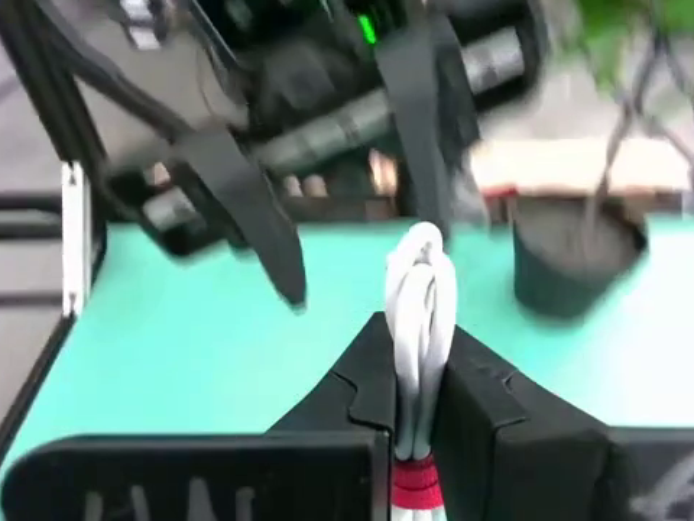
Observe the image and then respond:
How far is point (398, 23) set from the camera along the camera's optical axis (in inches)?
6.12

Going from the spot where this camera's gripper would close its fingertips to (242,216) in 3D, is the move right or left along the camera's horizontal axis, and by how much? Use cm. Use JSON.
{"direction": "left", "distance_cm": 4.8}

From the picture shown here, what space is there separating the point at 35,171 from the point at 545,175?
92.16 inches

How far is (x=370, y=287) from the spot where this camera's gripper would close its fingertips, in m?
0.38

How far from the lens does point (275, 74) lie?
0.586 feet

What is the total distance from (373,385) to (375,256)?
451 millimetres

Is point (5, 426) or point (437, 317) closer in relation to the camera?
point (437, 317)

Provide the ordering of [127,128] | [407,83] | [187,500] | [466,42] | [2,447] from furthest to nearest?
[127,128] > [2,447] > [466,42] > [407,83] > [187,500]

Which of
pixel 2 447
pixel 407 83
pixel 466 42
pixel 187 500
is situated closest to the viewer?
pixel 187 500

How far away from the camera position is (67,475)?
3.6 cm

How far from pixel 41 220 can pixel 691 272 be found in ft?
2.45

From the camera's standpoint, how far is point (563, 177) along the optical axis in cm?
55.7

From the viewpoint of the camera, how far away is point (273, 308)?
475 mm

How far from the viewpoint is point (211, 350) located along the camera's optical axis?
0.44m

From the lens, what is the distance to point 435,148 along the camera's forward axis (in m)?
0.13

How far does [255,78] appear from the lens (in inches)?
7.07

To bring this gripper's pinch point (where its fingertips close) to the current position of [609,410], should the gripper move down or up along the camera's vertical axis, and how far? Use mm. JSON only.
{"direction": "down", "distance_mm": 110}

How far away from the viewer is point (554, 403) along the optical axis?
6.3 centimetres

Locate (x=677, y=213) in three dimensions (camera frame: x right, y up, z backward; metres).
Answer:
(0.409, 0.058, -0.555)

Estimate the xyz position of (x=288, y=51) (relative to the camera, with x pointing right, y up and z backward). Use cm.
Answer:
(-2.2, 7.9, -17.8)

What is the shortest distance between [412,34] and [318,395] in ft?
0.41

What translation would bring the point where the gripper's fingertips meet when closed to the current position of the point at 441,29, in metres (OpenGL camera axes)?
(0.016, 0.095, -0.047)

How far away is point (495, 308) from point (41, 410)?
1.374 feet

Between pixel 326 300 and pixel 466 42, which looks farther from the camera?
pixel 326 300

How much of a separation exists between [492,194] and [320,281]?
0.23 m

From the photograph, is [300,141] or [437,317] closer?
[437,317]

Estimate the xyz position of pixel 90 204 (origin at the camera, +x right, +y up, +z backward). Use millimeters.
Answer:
(-273, 59, -513)
